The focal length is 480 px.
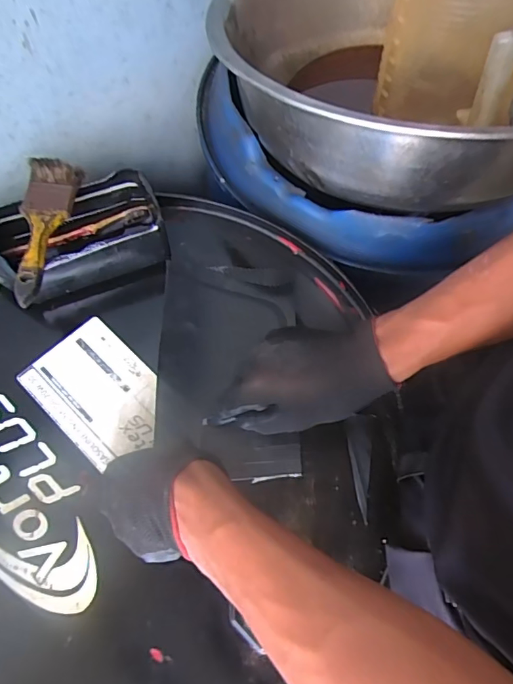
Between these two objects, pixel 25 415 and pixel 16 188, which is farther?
pixel 16 188

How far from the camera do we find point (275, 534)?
276 mm

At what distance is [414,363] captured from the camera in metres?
0.385

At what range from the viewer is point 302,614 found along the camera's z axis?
0.767 feet

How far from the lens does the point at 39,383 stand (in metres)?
0.500

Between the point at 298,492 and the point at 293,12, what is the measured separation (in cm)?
67.9

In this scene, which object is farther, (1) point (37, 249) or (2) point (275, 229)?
(2) point (275, 229)

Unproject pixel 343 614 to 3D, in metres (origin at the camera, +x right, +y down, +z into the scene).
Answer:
(0.041, 0.128, 0.225)

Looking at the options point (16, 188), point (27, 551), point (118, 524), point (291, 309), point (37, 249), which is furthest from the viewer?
point (16, 188)

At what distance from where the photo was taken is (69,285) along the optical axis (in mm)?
524

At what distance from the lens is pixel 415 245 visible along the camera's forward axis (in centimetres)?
56.8

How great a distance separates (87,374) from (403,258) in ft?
1.266

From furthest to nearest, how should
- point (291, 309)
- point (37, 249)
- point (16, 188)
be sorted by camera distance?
point (16, 188)
point (291, 309)
point (37, 249)

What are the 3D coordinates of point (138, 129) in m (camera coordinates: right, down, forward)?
(-0.185, -0.334, 0.755)

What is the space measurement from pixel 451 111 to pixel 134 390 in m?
0.527

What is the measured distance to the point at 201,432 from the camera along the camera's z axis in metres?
0.478

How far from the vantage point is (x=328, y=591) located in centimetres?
23.7

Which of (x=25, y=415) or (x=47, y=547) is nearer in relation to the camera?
(x=47, y=547)

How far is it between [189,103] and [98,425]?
601mm

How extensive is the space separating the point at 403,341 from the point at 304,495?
18.2 cm

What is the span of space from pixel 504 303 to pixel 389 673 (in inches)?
10.64

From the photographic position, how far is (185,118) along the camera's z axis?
838 millimetres

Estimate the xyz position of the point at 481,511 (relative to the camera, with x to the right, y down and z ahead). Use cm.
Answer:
(12.8, 9.6, 27.1)
